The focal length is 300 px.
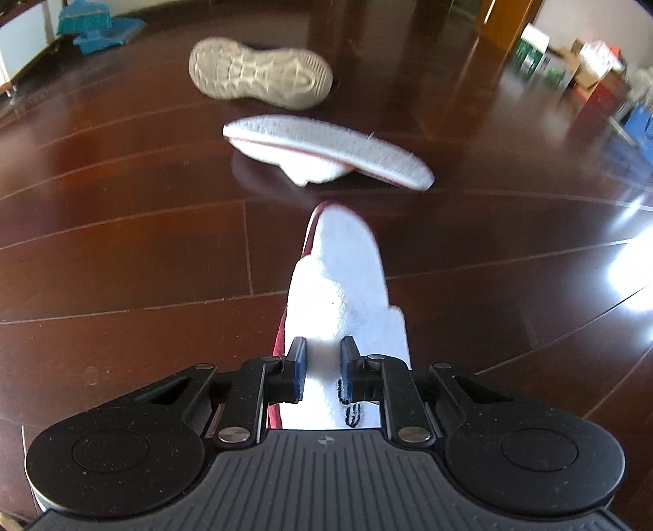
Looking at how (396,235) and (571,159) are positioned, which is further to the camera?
(571,159)

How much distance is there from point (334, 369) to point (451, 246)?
26.2cm

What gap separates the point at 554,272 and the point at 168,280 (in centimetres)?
48.9

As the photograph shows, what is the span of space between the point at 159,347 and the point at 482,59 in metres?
1.216

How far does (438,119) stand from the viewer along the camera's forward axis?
0.476 m

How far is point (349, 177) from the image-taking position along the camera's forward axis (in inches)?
14.33

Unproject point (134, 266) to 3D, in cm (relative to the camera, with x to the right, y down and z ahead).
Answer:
(-19.7, -0.9, 26.9)

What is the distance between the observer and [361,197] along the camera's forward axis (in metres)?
0.352

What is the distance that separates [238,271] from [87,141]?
37.8 cm

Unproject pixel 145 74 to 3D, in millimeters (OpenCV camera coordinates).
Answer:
(-384, -423, 456)

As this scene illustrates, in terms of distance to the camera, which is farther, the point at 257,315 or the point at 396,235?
the point at 396,235

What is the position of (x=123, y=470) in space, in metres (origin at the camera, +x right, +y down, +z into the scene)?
(-0.042, 0.040, 0.043)

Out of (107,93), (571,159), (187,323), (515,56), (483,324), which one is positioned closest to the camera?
(187,323)

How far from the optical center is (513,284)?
330 millimetres

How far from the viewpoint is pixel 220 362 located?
243 mm

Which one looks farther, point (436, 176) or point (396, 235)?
point (436, 176)

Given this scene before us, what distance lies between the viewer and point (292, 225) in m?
0.318

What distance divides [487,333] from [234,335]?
257mm

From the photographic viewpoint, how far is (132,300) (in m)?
0.253

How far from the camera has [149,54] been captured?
512 millimetres

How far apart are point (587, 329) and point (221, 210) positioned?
0.515 m

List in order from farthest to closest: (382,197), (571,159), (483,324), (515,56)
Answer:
(515,56)
(571,159)
(382,197)
(483,324)

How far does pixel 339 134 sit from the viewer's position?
1.139 feet
